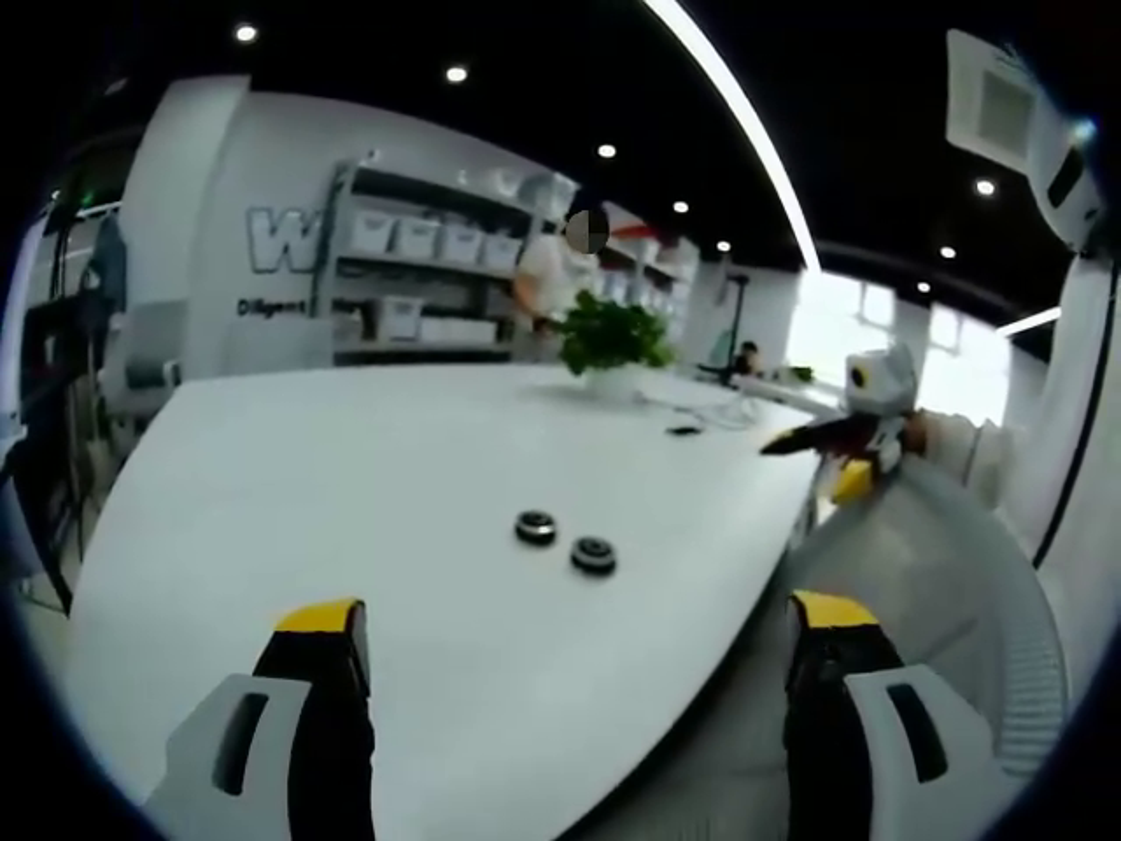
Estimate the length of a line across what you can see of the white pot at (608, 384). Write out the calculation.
Physical size: about 15.1 cm
Edges: (585, 383), (638, 383)
Size in the image = 638 - 585 = 53 px
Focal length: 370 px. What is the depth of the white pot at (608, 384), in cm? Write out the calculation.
Distance from the camera = focal length * physical size / size in the image = 370 * 15.1 / 53 = 105.4 cm
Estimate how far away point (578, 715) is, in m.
0.177
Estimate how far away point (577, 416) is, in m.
0.860
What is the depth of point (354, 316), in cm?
202.1
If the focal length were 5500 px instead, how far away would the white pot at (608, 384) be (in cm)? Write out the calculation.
Distance from the camera = focal length * physical size / size in the image = 5500 * 15.1 / 53 = 1567.0 cm
